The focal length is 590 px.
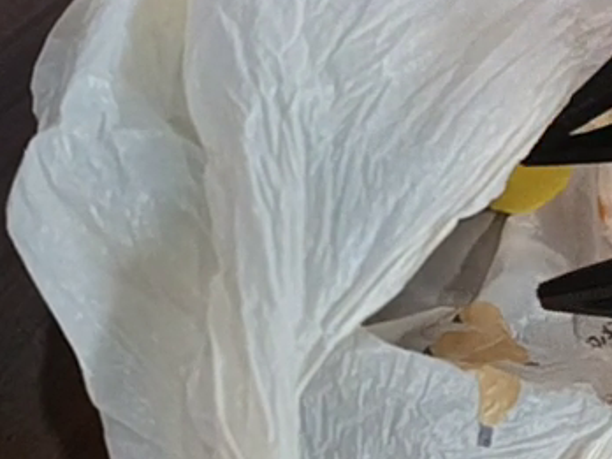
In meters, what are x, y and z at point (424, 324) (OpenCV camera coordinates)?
(0.057, 0.045, 0.279)

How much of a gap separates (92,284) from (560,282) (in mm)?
142

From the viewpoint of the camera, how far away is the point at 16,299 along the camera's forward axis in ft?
0.808

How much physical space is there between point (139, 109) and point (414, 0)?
0.077 m

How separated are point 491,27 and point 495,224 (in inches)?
7.62

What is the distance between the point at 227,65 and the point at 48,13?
24.8 cm

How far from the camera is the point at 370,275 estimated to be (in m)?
0.125

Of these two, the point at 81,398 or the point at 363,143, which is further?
the point at 81,398

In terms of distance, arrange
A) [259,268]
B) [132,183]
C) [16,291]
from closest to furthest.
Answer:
[259,268]
[132,183]
[16,291]

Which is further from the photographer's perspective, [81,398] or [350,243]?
[81,398]

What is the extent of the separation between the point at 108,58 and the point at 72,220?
0.159 ft

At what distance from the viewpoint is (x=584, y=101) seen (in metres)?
0.194

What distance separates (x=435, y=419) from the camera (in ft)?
0.477

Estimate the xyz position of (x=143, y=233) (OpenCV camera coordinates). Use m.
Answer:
(-0.037, 0.001, 0.133)

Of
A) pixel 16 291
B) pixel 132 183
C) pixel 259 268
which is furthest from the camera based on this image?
pixel 16 291

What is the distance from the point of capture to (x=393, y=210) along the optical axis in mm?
131

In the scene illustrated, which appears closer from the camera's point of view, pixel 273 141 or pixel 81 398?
pixel 273 141

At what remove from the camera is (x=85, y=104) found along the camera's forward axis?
5.54 inches

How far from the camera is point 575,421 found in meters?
0.160

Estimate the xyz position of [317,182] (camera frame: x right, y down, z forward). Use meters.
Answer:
(0.002, -0.010, 0.127)

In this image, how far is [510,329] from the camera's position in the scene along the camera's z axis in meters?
0.289

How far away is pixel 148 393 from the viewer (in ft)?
0.423

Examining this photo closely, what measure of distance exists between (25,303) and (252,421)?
0.614 feet
